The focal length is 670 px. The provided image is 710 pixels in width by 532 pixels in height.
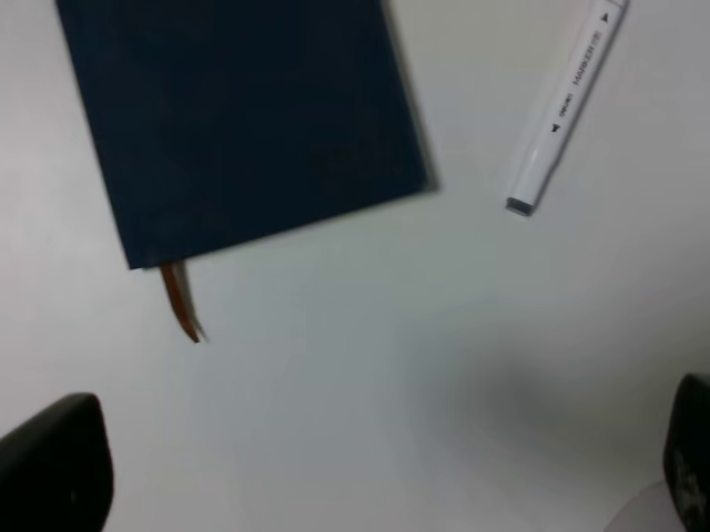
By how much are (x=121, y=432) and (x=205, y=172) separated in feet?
0.47

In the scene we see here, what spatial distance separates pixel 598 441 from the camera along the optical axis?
35.9 cm

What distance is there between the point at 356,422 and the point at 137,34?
0.22m

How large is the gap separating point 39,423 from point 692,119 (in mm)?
356

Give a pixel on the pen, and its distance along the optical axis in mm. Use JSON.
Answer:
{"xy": [561, 105], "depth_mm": 358}

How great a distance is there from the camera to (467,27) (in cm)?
35.6

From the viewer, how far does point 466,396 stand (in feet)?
1.17

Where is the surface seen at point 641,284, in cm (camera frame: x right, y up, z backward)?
(14.9, -0.7, -35.9)

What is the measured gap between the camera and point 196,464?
1.151ft

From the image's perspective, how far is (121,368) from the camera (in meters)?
0.35

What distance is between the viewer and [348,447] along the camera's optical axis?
0.35 m

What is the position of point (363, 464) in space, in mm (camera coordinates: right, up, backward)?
(1, -102, -353)

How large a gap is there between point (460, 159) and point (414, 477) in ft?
0.56

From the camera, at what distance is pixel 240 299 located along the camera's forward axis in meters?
0.35

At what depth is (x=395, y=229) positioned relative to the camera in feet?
1.16

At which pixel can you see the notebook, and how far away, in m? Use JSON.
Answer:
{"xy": [239, 118], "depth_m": 0.333}
